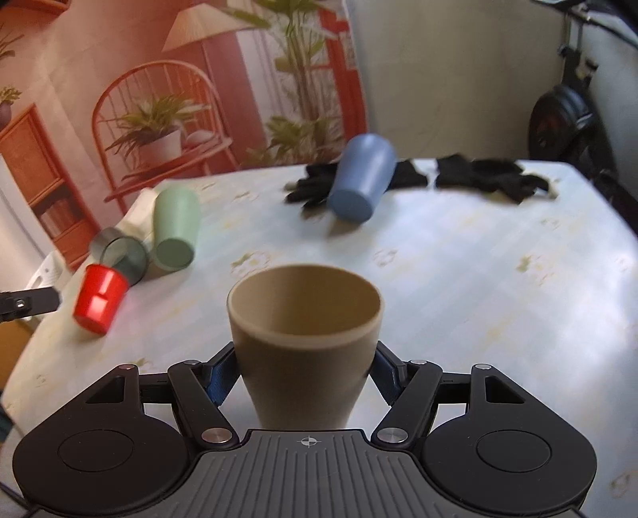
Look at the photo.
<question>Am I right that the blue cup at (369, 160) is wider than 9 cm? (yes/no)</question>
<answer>No.</answer>
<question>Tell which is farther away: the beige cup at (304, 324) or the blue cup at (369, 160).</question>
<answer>The blue cup.</answer>
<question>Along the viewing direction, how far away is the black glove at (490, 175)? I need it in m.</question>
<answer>0.332 m.</answer>
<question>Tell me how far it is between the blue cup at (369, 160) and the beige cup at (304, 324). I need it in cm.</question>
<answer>24.8 cm.</answer>
